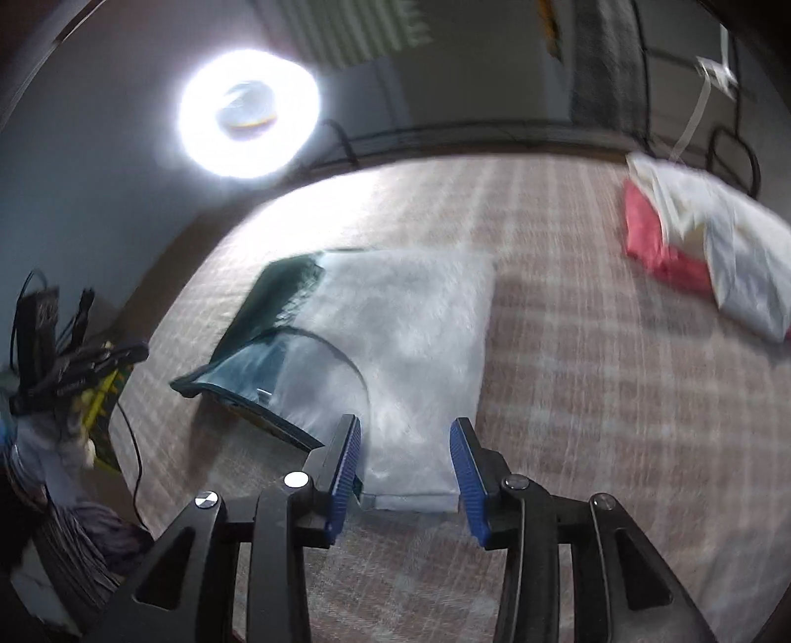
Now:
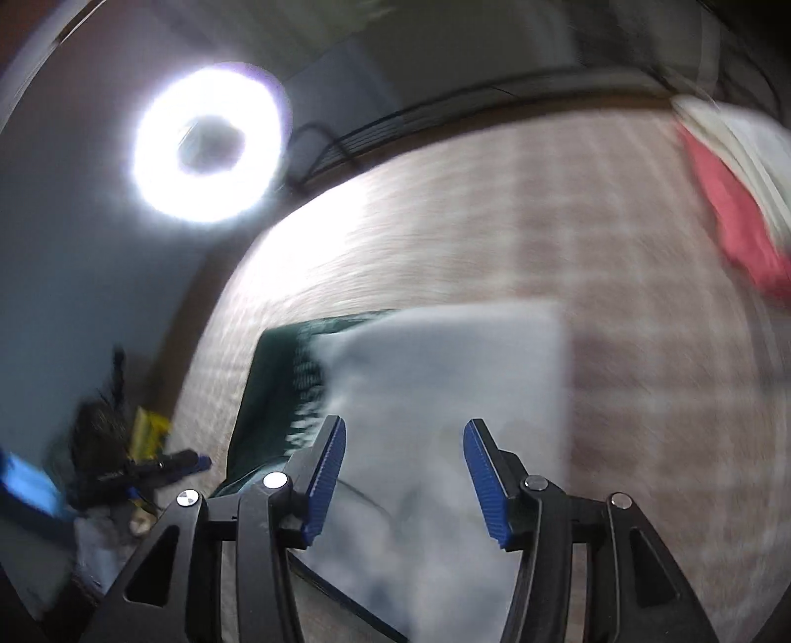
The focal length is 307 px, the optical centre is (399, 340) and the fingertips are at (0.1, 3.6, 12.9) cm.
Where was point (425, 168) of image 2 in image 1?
[420, 175]
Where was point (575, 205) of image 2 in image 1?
[521, 211]
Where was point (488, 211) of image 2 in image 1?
[459, 208]
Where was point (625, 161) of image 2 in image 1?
[570, 191]
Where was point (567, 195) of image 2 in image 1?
[518, 204]
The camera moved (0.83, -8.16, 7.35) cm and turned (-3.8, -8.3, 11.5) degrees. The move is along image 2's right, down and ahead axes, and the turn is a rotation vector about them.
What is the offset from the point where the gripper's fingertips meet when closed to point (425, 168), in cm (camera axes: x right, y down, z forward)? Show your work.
Same point in image 1: (420, 175)
Lens distortion: too large to triangulate
Depth by eye: about 28.3 cm
Right of the camera: about 2.8 cm
Down from the camera: about -17.9 cm
Offset = (right, down, depth) - fingertips = (2.8, -17.9, 28.3) - (0.1, 3.6, 12.9) = (2.7, -21.5, 15.4) cm
Would closing now pinch that exact spot? no
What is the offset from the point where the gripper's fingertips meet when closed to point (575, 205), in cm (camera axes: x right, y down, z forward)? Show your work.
Same point in image 1: (521, 211)
Lens distortion: too large to triangulate
Depth by eye: about 17.7 cm
Right of the camera: about 12.6 cm
Down from the camera: about -9.6 cm
Offset = (right, down, depth) - fingertips = (12.6, -9.6, 17.7) - (0.1, 3.6, 12.9) = (12.5, -13.2, 4.8) cm
Would closing now pinch that exact spot? no
